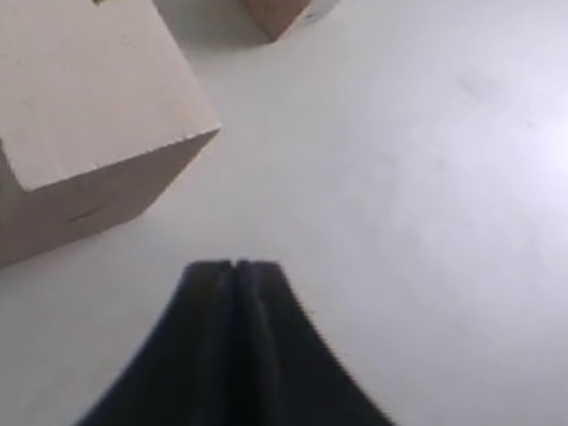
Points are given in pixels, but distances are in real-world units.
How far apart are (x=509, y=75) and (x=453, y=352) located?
0.659 ft

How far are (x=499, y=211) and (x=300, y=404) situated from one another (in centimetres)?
40.4

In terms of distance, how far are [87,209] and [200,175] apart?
88mm

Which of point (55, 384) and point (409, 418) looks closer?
point (55, 384)

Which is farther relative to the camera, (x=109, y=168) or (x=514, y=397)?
(x=514, y=397)

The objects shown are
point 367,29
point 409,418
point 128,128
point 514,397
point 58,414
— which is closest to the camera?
point 128,128

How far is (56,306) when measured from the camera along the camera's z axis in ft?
1.05

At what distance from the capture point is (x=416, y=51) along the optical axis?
494 millimetres

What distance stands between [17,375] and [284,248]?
13.2 centimetres

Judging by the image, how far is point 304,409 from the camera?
82 mm

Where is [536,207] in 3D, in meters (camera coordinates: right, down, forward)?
(0.142, -0.004, 0.486)

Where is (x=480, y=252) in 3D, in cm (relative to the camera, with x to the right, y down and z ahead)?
(10.2, 1.9, 44.9)

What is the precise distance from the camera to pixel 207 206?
375 millimetres

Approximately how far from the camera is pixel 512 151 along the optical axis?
0.50 metres

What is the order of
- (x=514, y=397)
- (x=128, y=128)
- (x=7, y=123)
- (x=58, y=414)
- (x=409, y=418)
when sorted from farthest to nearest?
(x=514, y=397), (x=409, y=418), (x=58, y=414), (x=128, y=128), (x=7, y=123)

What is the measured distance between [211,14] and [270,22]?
1.27 inches

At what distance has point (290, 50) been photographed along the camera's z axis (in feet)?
1.45

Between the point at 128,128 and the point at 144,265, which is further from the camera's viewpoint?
the point at 144,265

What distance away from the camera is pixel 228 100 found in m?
0.41

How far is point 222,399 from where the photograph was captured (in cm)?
9.2

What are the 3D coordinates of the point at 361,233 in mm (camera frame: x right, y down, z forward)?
(38, 9, 413)

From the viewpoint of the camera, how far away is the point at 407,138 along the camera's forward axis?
0.46m

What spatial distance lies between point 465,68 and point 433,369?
196mm
